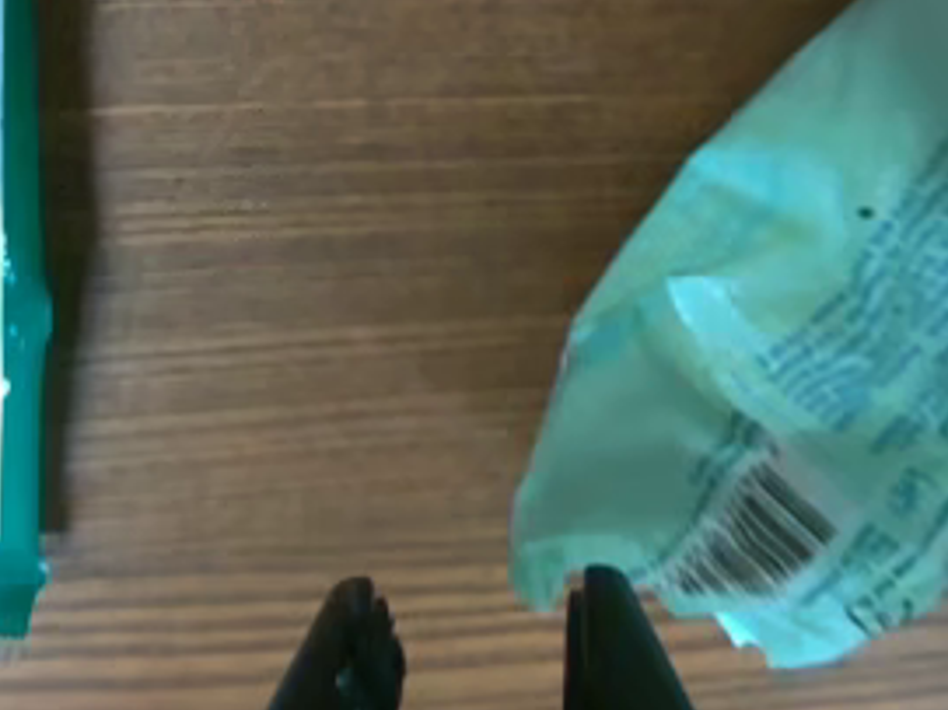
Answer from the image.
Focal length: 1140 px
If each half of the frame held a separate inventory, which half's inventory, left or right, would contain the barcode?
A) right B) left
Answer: A
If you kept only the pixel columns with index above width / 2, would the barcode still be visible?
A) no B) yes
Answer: B
